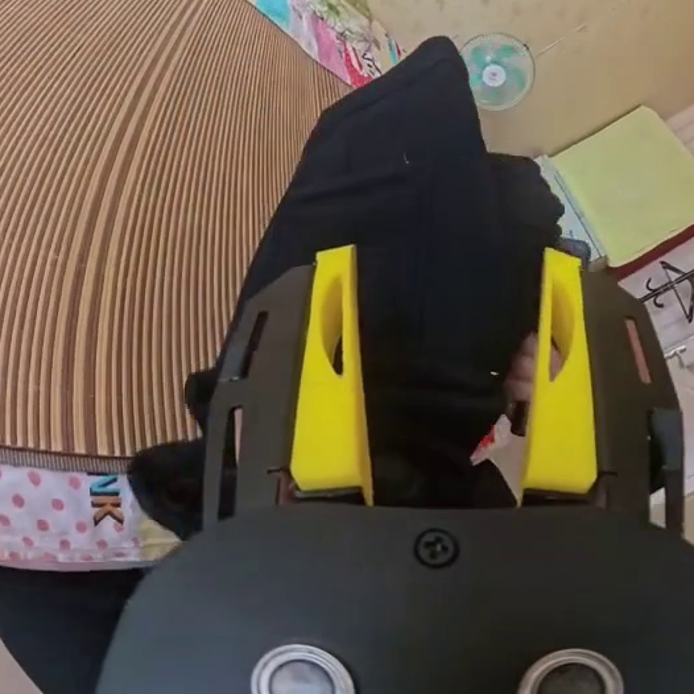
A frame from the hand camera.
the depth at point column 644, row 25? Answer in a sentence.
I'd estimate 114 cm.

Is point column 681, row 209 further away from the camera than point column 172, row 329? True or false?
True.

Please give distance of point column 664, row 96 from point column 681, row 209. Answer in a sentence.
That's roughly 99 cm.

